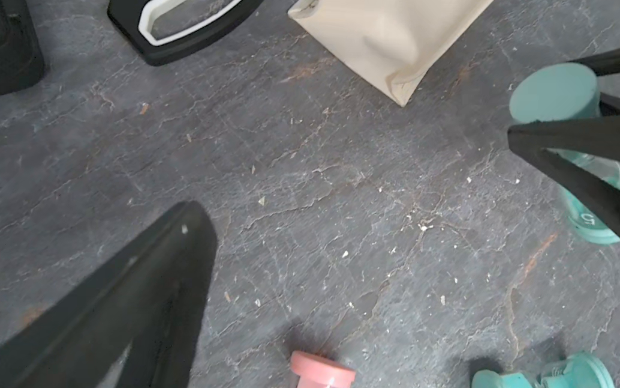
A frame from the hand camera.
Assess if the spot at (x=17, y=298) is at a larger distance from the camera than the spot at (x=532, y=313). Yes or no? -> No
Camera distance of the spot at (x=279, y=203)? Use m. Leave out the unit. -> 0.347
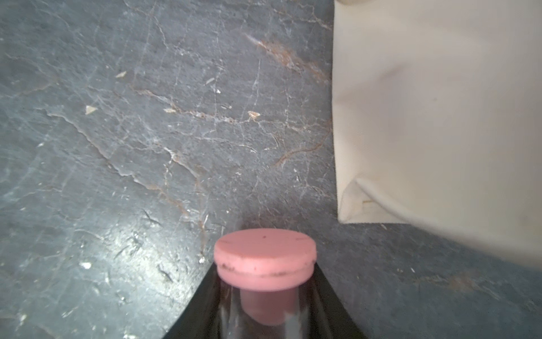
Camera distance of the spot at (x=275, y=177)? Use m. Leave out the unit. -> 0.107
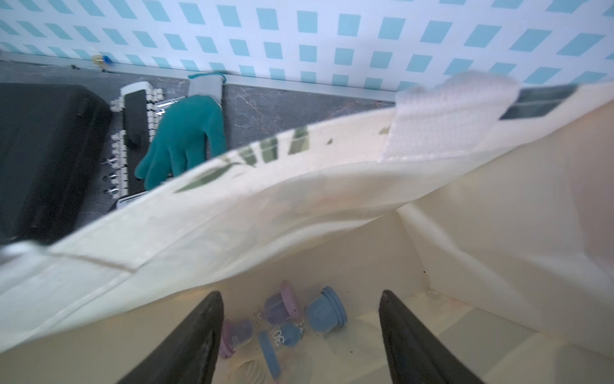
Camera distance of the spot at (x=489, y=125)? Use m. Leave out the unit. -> 0.078
